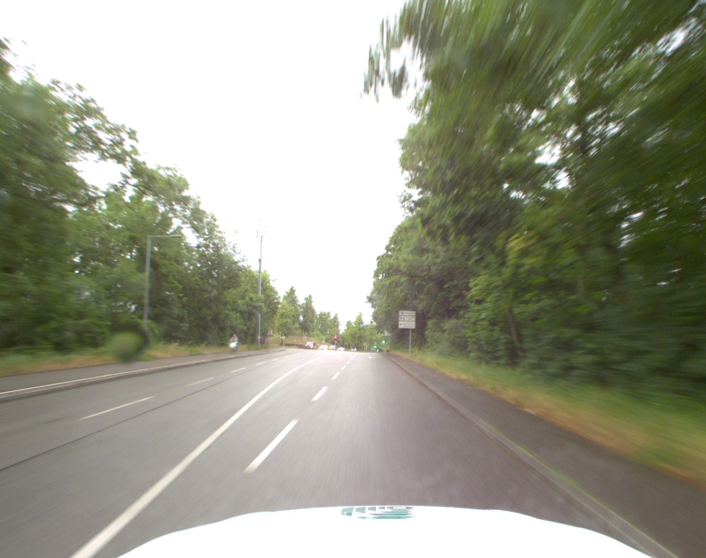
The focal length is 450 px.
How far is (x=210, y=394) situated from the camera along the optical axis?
12055 millimetres

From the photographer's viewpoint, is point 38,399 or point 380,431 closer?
point 380,431

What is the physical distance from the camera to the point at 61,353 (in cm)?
2275

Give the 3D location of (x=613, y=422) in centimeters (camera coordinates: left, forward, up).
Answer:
(-356, 575, -192)

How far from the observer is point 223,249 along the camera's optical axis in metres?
41.8

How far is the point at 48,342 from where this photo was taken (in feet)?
66.9

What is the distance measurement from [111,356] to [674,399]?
23492 mm

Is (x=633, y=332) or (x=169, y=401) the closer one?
(x=633, y=332)

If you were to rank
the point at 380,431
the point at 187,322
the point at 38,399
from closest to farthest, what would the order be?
the point at 380,431 < the point at 38,399 < the point at 187,322

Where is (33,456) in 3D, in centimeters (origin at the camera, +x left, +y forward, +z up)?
(418, 578, -231)

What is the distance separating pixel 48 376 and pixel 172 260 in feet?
69.1

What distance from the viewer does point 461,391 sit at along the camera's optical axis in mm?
11406

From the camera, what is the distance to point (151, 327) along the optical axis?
31.1 metres

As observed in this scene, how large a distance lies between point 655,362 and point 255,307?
53.7m

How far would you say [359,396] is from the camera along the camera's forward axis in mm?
11388

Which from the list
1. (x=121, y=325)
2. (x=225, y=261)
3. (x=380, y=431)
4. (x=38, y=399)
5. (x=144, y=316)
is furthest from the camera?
(x=225, y=261)

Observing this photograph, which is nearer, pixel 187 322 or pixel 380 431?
pixel 380 431

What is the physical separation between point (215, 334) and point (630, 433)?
151 ft

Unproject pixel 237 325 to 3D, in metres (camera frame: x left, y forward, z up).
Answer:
(13.82, 53.99, -5.75)

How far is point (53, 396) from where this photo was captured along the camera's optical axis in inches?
472

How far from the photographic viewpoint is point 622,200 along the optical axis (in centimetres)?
565

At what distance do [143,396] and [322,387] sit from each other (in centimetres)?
494

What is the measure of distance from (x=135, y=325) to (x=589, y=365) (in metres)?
28.4
